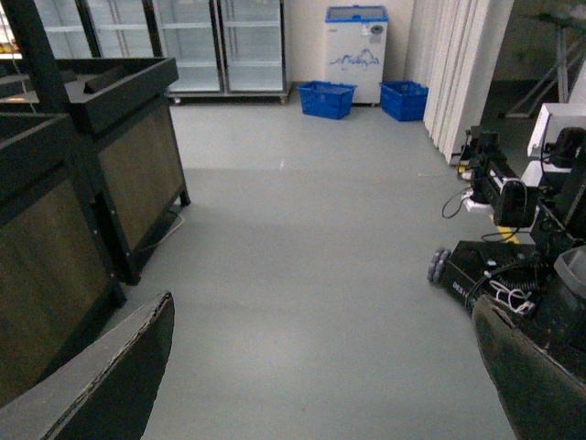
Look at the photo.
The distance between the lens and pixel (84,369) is 69 millimetres.
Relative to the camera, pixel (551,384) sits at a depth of 73 millimetres.
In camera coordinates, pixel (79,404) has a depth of 63 millimetres.
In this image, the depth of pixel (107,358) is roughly 72 millimetres.
